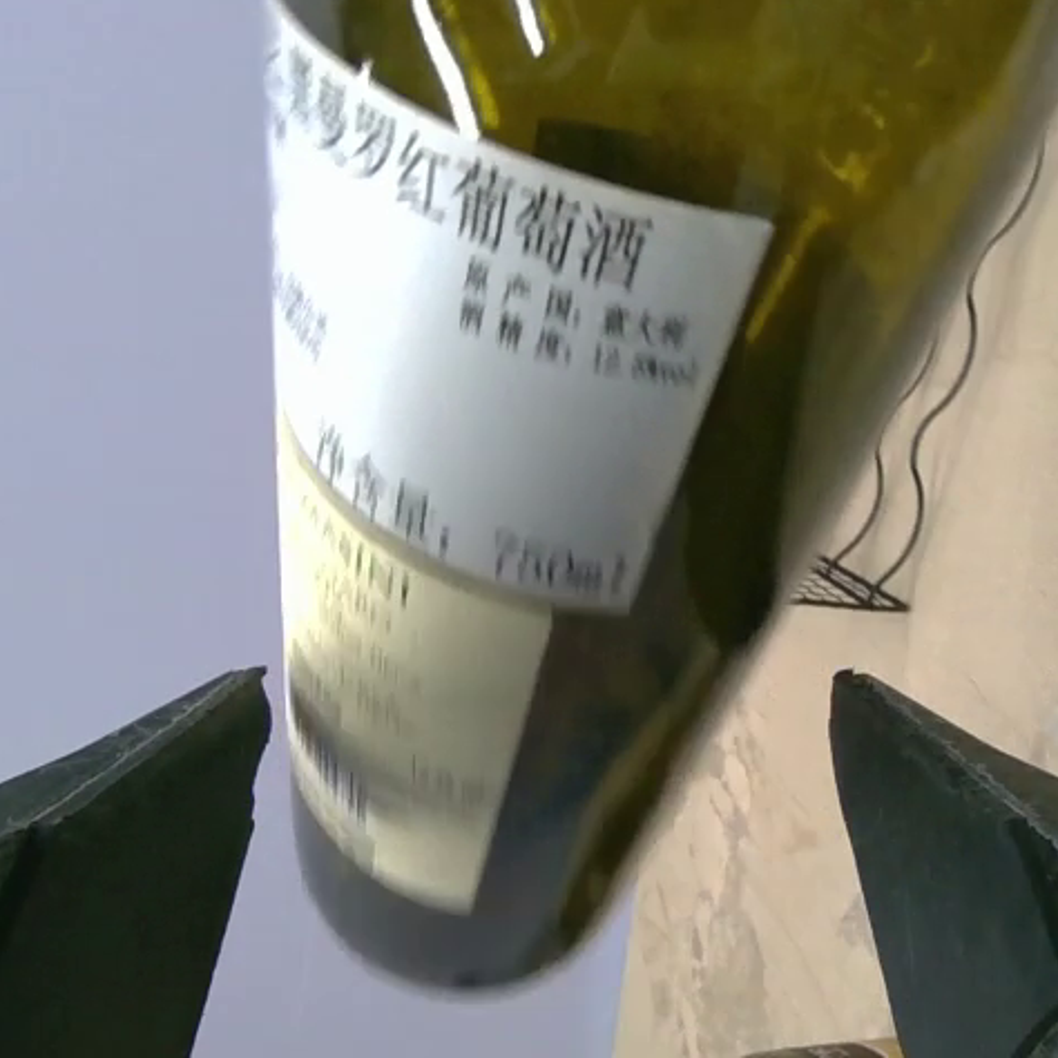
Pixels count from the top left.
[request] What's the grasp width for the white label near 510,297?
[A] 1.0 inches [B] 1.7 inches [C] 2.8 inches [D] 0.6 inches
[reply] B
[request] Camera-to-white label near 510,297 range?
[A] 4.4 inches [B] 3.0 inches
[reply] B
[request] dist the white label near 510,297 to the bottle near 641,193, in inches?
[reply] 0.5 inches
